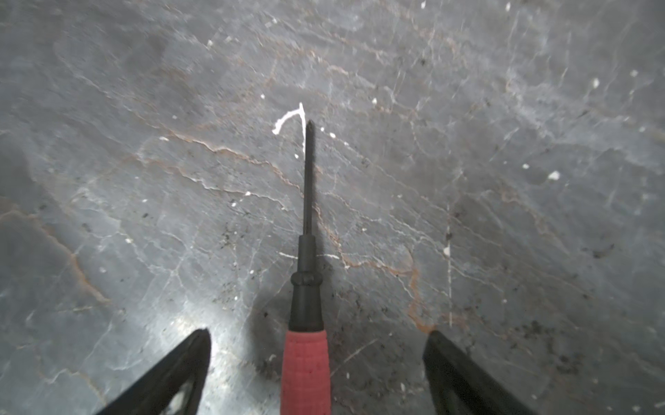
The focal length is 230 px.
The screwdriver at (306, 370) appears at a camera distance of 98 mm.
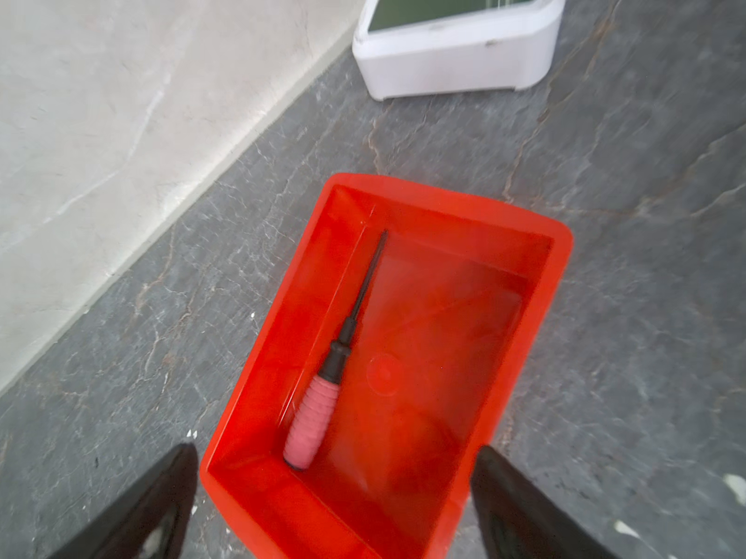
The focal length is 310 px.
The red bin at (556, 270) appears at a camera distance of 136 mm.
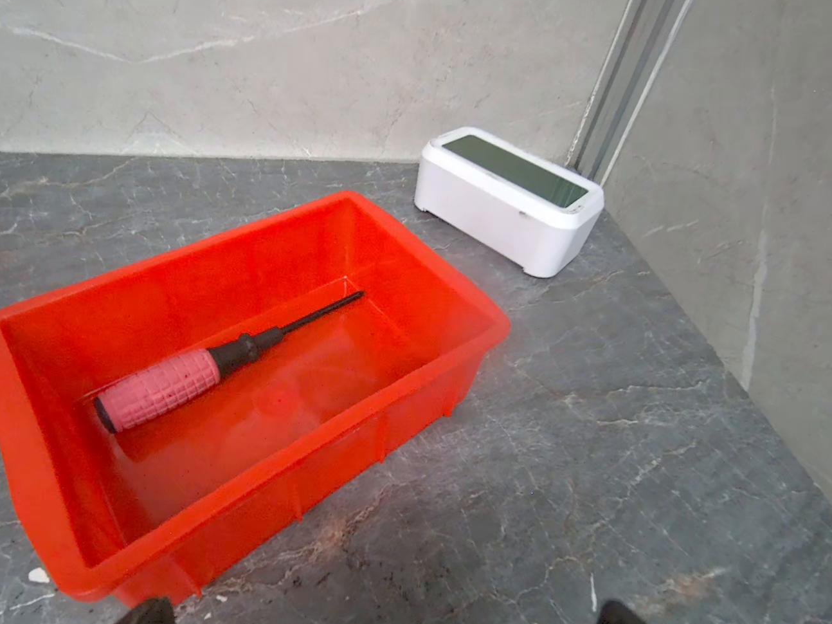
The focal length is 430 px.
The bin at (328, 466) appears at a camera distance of 188 mm.
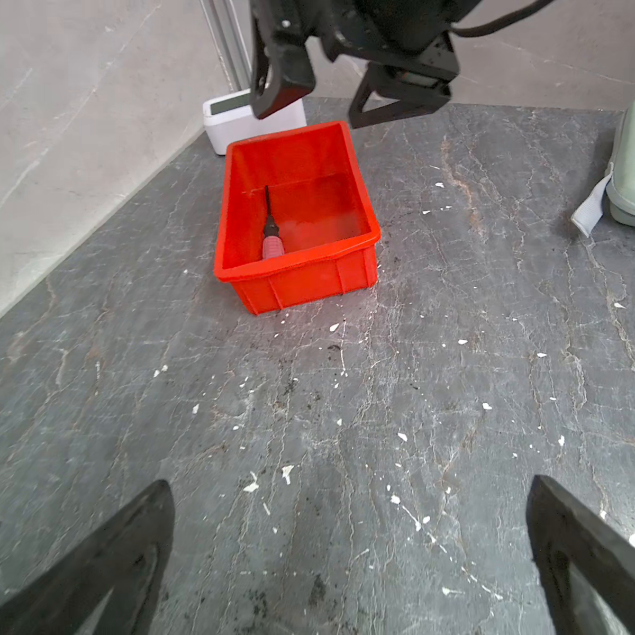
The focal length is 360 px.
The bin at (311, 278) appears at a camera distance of 302 mm.
